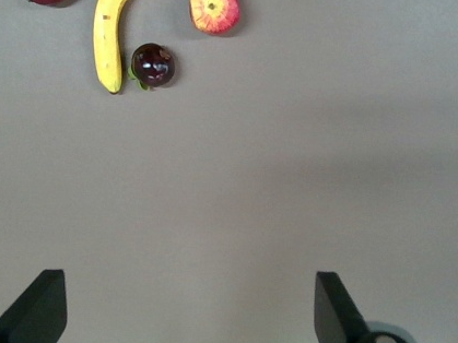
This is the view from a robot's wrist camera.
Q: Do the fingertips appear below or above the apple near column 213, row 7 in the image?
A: In the image, the fingertips are below the apple near column 213, row 7.
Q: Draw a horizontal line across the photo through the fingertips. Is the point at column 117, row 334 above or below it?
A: In the photo, the point at column 117, row 334 is below the fingertips.
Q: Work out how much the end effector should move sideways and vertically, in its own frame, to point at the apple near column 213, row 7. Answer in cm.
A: It's 0.6 cm to the right and 19.1 cm up in the gripper's frame.
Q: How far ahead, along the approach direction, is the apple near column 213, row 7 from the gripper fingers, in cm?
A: Looks like 39.9 cm.
